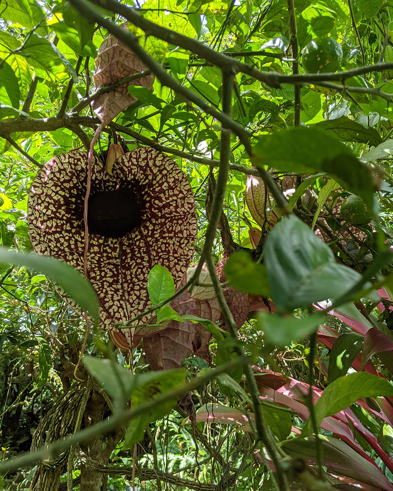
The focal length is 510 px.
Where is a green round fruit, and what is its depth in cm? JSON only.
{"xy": [322, 55], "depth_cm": 60.0}
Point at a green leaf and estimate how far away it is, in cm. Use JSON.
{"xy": [315, 158], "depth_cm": 35.1}
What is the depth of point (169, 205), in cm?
70.6
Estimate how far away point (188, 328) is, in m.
0.768
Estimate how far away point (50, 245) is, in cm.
67.3
